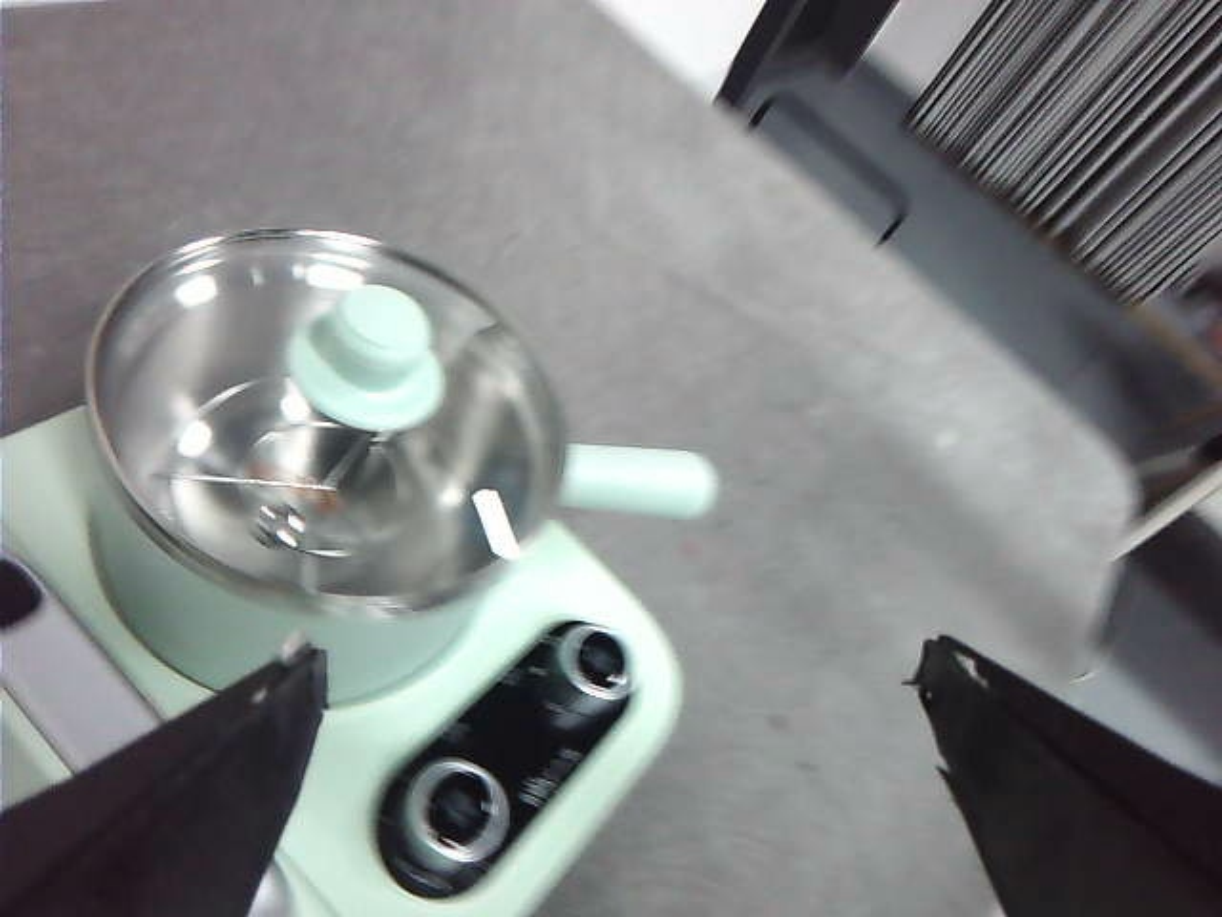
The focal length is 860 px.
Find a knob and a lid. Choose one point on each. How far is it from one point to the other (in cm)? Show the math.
Knob: pixel (455, 807), depth ≈ 30.4 cm
Lid: pixel (340, 383), depth ≈ 27.6 cm
Gap across the image ≈ 14.9 cm
Depth gap = 30.4 - 27.6 = 2.8 cm
Total distance = √(gap across the image² + depth gap²) = √(14.9² + 2.8²) = 15.2 cm
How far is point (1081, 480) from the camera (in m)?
0.760
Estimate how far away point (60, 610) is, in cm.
23.9
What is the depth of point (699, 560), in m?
0.523
